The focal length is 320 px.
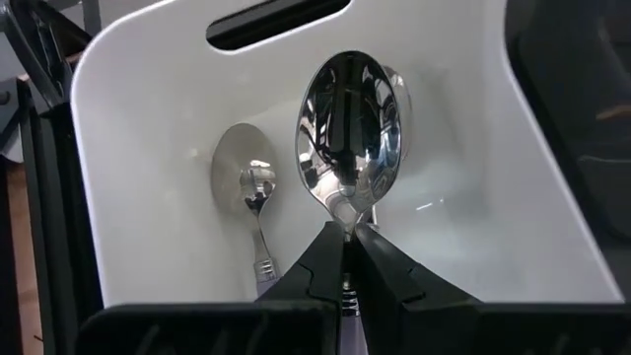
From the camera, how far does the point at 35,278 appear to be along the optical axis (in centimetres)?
17.8

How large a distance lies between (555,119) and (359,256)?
0.414 feet

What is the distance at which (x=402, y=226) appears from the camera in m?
0.151

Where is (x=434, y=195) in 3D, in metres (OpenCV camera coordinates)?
(0.055, 0.007, 0.151)

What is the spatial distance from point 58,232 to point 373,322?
17.5 cm

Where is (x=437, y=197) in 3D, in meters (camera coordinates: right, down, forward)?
(0.056, 0.008, 0.151)

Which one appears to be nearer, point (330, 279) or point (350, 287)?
point (330, 279)

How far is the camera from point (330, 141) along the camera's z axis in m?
0.087

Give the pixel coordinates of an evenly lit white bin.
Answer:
(494, 197)

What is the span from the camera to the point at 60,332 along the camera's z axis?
6.19 inches

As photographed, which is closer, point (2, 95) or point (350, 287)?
point (350, 287)

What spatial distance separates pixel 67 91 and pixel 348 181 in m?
0.170

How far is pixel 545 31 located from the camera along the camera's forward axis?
0.511 ft

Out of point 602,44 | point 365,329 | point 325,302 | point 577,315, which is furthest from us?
point 602,44

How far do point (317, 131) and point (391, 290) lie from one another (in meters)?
0.046

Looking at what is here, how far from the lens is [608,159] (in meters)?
0.137

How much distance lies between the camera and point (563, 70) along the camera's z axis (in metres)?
0.151

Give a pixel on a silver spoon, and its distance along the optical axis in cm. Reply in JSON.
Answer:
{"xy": [351, 128], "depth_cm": 8.5}

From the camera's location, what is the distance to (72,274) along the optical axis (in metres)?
0.162
